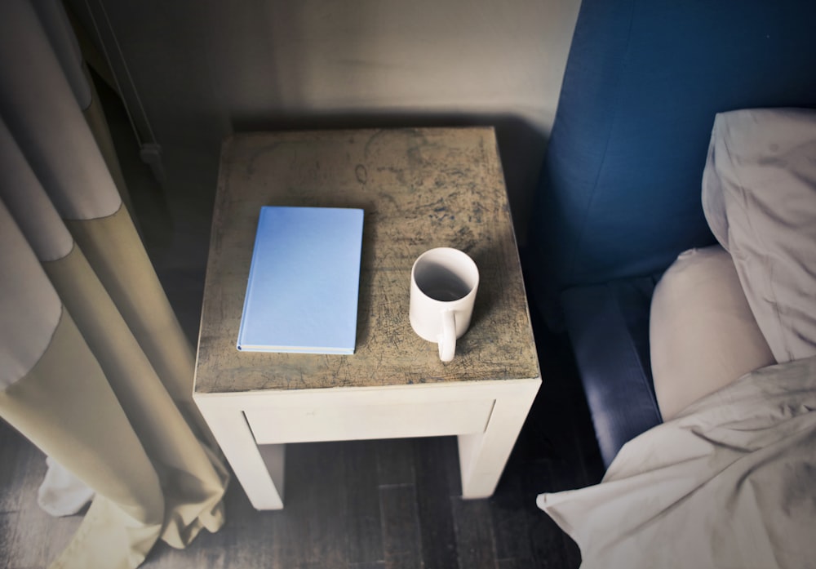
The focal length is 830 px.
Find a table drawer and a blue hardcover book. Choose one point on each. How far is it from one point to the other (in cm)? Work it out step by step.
Table drawer: at (369, 421), depth ~ 107.7 cm
Blue hardcover book: at (303, 282), depth ~ 104.1 cm
Difference in the image plane ~ 19.8 cm
Depth difference = 107.7 - 104.1 = 3.6 cm
Distance = sqrt(difference in the image plane**2 + depth difference**2) = sqrt(19.8**2 + 3.6**2) = 20.1 cm
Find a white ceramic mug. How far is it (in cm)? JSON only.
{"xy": [442, 297], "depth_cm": 102.7}
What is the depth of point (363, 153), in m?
1.172
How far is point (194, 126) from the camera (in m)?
1.238
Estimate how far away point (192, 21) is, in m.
1.086
